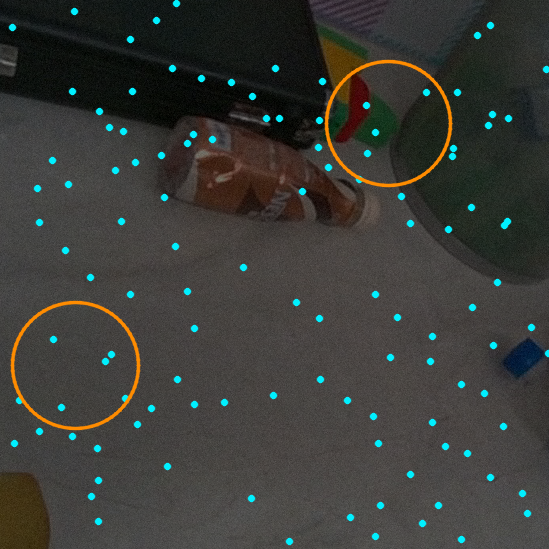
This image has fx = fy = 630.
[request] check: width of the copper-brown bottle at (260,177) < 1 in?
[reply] No
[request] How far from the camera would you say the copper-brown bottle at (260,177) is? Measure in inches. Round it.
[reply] ~16 in
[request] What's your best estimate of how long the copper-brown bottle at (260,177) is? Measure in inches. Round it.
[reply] ~7 in
